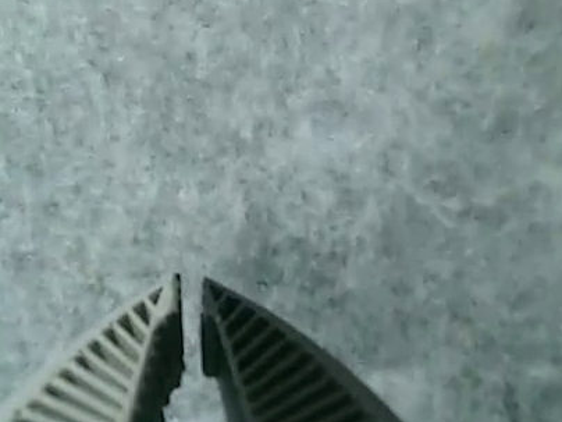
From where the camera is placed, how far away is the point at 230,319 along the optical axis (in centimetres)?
11.1

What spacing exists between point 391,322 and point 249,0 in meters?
0.086

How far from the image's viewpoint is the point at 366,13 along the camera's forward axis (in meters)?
0.156

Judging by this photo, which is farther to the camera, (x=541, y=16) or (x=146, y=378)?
(x=541, y=16)

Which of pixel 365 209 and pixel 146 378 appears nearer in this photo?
pixel 146 378

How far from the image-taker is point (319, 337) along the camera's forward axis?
146mm

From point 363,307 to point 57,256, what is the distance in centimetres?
7.5

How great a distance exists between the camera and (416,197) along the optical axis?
150 mm

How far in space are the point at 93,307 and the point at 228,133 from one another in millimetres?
53

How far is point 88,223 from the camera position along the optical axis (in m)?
0.152

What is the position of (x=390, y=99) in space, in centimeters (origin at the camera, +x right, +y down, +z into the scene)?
(2.6, -2.7, 15.3)

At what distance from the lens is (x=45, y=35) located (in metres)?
0.158

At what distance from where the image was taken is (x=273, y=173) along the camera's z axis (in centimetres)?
15.1

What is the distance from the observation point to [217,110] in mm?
154

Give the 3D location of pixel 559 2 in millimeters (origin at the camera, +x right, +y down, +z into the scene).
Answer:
(67, -50, 154)

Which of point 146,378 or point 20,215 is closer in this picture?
point 146,378

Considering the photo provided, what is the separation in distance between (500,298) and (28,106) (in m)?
0.123

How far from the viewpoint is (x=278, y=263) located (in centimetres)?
14.9

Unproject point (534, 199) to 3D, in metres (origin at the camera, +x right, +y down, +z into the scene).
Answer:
(0.059, -0.003, 0.148)

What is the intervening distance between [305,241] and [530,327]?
5.4 cm

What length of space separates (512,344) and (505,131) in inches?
1.94
